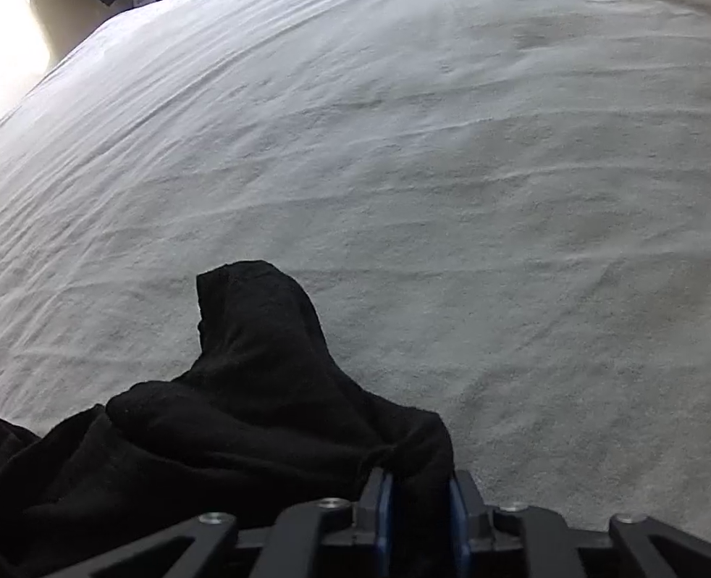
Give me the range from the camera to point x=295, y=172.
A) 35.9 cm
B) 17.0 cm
A
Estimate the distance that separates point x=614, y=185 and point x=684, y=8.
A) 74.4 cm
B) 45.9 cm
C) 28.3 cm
C
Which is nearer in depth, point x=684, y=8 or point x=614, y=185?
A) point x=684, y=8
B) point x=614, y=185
B
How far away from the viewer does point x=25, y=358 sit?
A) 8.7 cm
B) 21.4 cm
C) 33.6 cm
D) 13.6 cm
C
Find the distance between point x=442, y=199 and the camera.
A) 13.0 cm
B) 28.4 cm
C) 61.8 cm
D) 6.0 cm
B
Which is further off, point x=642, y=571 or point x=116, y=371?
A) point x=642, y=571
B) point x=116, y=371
B
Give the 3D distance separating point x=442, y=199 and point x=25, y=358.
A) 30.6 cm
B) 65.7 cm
A
